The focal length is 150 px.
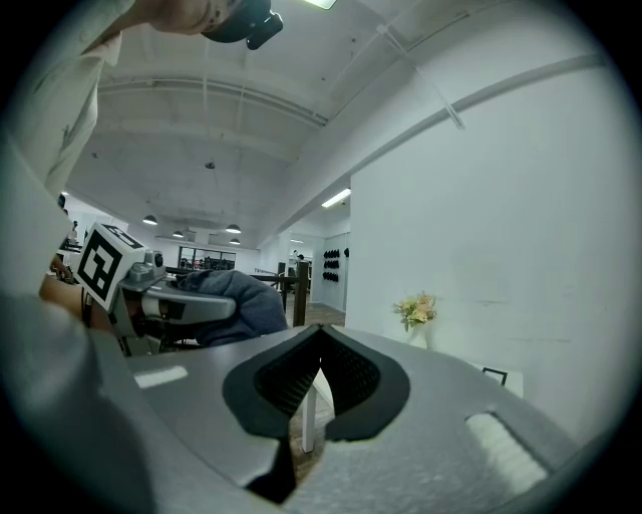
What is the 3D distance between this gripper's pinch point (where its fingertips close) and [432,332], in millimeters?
862

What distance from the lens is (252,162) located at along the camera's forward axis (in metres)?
2.963

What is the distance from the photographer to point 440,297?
0.635 m

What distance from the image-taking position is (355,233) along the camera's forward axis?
127.9cm

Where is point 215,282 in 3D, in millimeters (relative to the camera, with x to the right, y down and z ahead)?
(-138, 40, 170)

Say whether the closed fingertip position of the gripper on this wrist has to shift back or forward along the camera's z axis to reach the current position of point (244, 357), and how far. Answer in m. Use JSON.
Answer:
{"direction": "back", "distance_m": 0.047}

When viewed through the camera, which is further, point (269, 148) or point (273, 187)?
point (273, 187)

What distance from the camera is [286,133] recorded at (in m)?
2.300

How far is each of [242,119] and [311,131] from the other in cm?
122.0

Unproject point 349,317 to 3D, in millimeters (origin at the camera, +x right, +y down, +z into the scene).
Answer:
(231, 551, 1199)

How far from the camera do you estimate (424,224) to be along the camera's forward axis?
0.758m

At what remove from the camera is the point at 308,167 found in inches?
90.55

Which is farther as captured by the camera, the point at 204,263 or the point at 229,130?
the point at 204,263

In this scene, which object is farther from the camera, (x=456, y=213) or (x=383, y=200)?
(x=383, y=200)

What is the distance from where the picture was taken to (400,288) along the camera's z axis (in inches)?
33.53

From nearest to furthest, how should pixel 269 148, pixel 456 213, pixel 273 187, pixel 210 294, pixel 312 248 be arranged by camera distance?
pixel 210 294 → pixel 456 213 → pixel 269 148 → pixel 273 187 → pixel 312 248

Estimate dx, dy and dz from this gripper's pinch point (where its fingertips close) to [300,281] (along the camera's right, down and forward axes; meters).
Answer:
(-0.320, 0.398, 2.159)

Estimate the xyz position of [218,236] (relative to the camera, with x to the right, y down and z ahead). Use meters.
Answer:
(-3.603, -0.540, 4.655)

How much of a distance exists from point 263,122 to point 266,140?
1.533 feet

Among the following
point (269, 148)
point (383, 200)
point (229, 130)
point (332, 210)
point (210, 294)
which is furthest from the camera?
point (332, 210)

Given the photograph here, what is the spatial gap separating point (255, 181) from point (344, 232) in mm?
2836

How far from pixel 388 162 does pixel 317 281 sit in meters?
4.378

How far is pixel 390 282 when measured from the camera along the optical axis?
921 mm

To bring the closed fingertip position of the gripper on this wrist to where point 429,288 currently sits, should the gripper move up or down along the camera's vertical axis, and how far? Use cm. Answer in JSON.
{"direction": "down", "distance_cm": 14.2}

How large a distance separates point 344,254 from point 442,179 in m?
3.593

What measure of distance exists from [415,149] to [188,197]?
19.860 feet

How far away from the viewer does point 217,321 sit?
0.148 m
